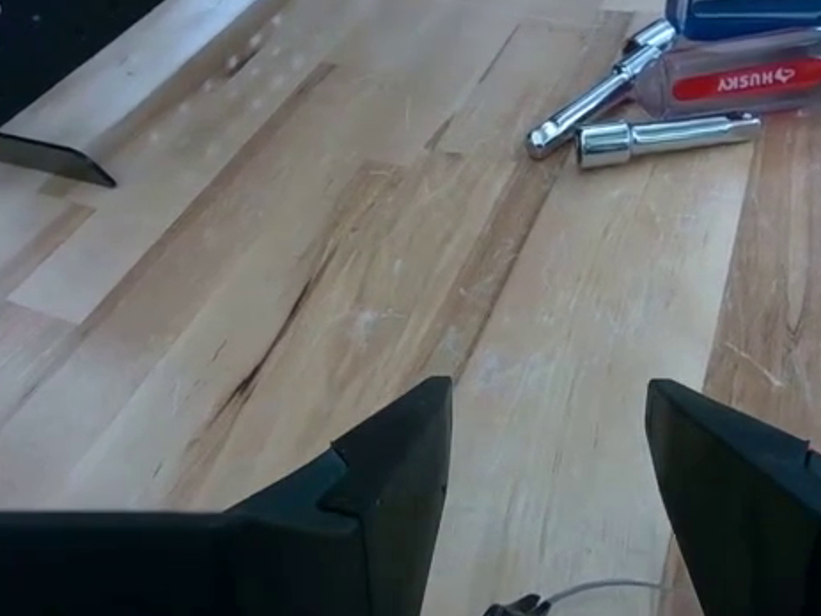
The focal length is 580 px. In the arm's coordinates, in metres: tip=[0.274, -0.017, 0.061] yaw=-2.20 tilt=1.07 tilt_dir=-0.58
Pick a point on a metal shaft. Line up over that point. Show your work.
Metal shaft: at (651, 41)
Where the gripper would land: (556, 516)
Gap right in the picture ≈ 0.055 m
Gap up in the picture ≈ 0.192 m
Picture right, in the arm's axes = (cos(yaw), sin(yaw)) = (cos(-2.20), sin(-2.20)) = (-0.589, -0.808)
Picture up, in the arm's axes = (-sin(yaw), cos(yaw)) = (0.808, -0.589)
Move = gap right × picture right + gap up × picture up = 0.055 × (-0.589, -0.808) + 0.192 × (0.808, -0.589) = (0.123, -0.158) m
Goal = tip + move = (0.274, -0.017) + (0.123, -0.158) = (0.397, -0.175) m
Distance to move = √(0.123² + (-0.158)²) = 0.200 m
Lined up before the move (within 0.02 m)? 0.200 ≥ 0.02, so no
